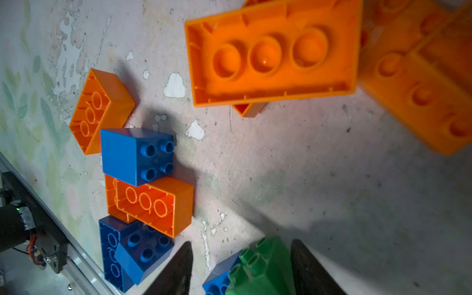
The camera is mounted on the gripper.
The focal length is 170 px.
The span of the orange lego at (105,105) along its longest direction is 7 cm.
